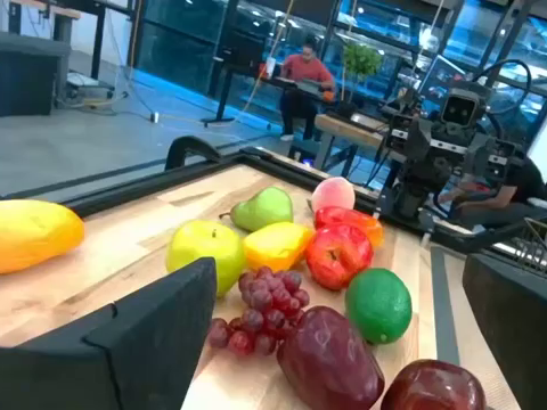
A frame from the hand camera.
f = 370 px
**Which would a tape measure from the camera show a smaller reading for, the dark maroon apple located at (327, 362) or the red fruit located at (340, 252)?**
the dark maroon apple

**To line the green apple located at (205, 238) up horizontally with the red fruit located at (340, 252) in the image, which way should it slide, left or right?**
right

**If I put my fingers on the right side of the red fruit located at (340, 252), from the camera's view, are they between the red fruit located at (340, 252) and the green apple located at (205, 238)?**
no

